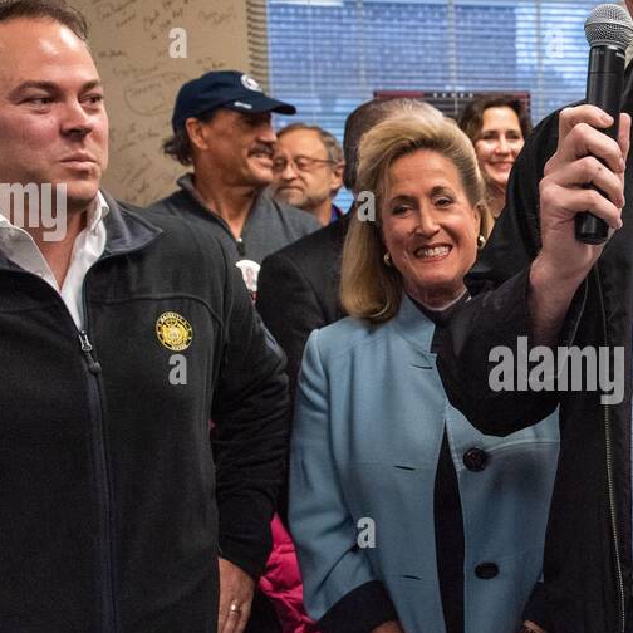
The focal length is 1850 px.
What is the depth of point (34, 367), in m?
2.10
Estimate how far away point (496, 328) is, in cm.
196.5
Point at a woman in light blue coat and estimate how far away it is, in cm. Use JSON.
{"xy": [423, 480], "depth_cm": 246.0}
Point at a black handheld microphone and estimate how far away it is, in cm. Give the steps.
Position in the image: (604, 88)
Edges: (589, 243), (612, 4)
Apparent size = √((612 − 589)² + (243 − 4)²) = 240 px
Actual size ≈ 24.6 cm
Distance = focal length × actual size ÷ apparent size = 1850 × 24.6 ÷ 240 = 189.6 cm
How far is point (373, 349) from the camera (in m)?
2.54
